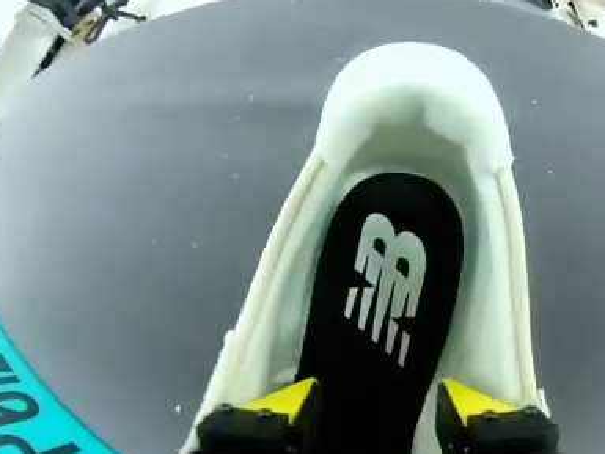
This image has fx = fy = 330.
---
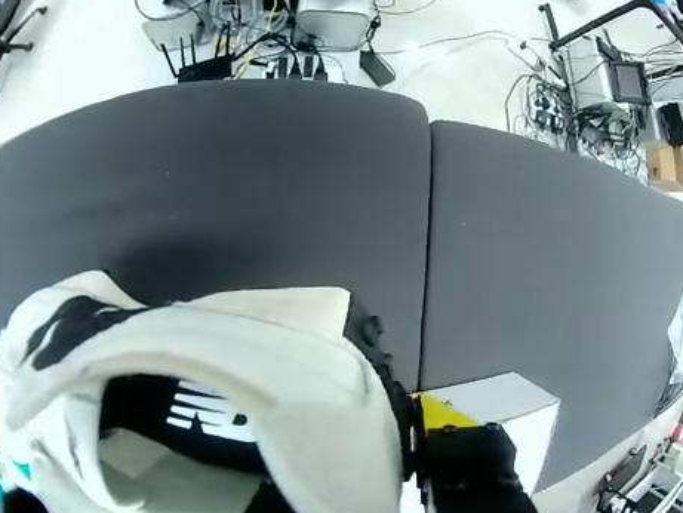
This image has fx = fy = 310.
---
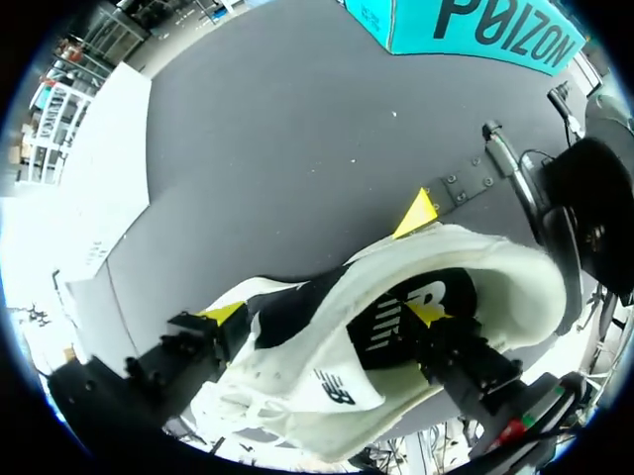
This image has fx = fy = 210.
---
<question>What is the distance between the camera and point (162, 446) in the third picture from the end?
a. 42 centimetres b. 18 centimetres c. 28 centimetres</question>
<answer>b</answer>
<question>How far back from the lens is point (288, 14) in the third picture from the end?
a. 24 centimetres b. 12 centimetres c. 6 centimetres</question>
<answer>a</answer>
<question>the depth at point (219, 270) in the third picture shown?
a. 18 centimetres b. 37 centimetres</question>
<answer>a</answer>
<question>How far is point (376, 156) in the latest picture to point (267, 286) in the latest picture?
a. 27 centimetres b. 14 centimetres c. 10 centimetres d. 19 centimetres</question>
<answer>b</answer>
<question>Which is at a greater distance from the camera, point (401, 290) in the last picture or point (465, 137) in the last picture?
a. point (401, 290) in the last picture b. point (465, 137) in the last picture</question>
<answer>b</answer>
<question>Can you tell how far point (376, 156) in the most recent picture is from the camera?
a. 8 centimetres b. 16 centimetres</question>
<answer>b</answer>
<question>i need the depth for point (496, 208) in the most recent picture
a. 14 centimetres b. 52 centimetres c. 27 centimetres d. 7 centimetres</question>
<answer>a</answer>
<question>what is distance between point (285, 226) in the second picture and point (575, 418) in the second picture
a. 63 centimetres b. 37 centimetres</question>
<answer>a</answer>
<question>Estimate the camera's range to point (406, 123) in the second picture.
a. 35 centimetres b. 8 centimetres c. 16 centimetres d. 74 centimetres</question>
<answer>a</answer>
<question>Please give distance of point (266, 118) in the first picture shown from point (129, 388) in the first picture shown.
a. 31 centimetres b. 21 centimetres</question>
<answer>b</answer>
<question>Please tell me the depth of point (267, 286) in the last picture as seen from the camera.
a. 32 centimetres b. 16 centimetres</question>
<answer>b</answer>
